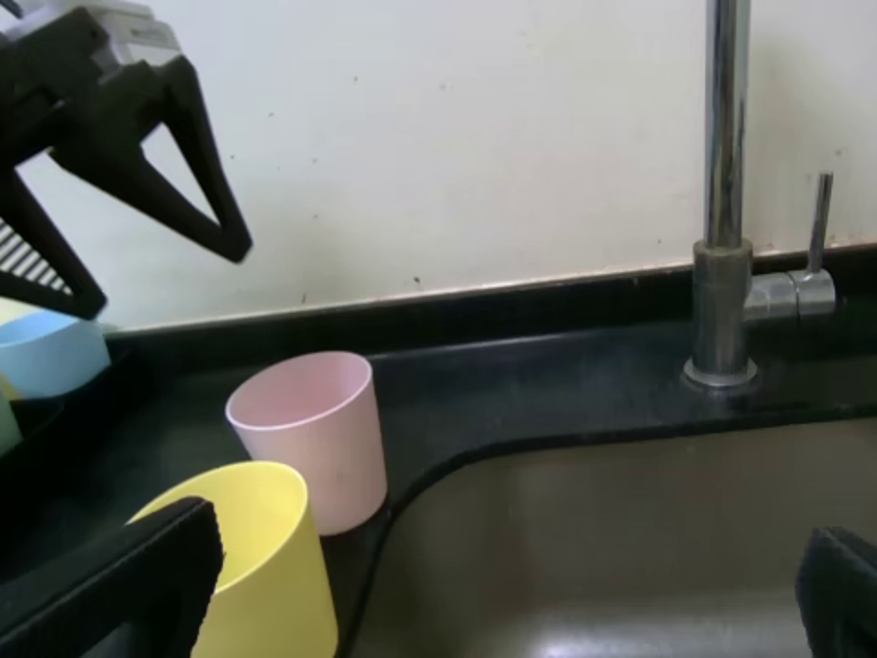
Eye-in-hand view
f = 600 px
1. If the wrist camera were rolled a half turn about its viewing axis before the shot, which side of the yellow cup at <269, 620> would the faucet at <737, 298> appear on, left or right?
left
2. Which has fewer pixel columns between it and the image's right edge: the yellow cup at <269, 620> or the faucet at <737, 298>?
the faucet
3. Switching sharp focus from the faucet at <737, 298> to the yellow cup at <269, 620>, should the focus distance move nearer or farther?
nearer
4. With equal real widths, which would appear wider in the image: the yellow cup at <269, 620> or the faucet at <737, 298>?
the yellow cup
